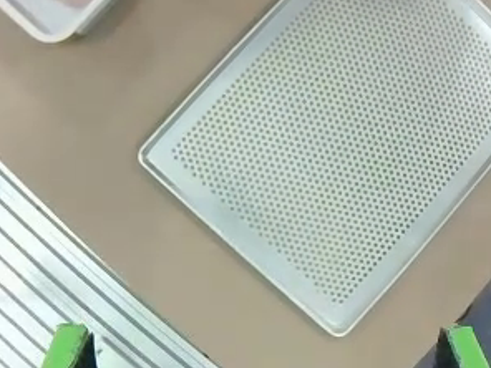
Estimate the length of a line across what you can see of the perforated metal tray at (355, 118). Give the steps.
Real size ≈ 31.0 cm
Edges: (252, 28), (454, 213)
Apparent size = √((454 - 252)² + (213 - 28)²) = 274 px
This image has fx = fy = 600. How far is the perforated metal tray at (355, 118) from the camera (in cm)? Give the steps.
Distance from the camera = focal length · real size / apparent size = 600 · 31.0 / 274 = 67.9 cm
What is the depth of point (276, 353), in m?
0.66
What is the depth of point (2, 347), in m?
0.78
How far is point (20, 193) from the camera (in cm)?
77.5
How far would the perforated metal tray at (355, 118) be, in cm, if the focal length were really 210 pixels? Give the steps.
Distance from the camera = focal length · real size / apparent size = 210 · 31.0 / 274 = 23.8 cm
